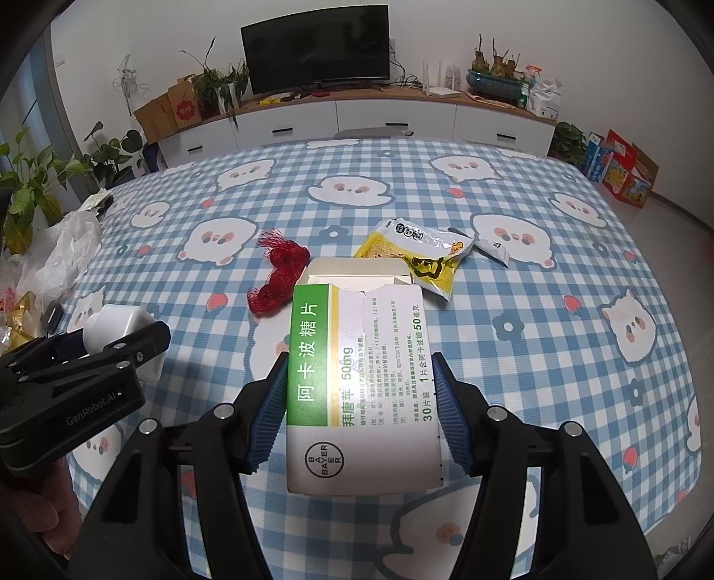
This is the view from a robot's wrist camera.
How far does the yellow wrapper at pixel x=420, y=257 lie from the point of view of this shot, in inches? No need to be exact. about 9 inches
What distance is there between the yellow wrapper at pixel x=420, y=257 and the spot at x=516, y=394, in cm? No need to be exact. about 14 centimeters
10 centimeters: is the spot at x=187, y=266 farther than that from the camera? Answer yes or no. yes
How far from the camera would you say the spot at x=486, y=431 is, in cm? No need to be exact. about 7 centimeters
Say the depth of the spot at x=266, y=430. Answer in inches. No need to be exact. about 3 inches
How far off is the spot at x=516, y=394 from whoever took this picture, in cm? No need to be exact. about 17 centimeters
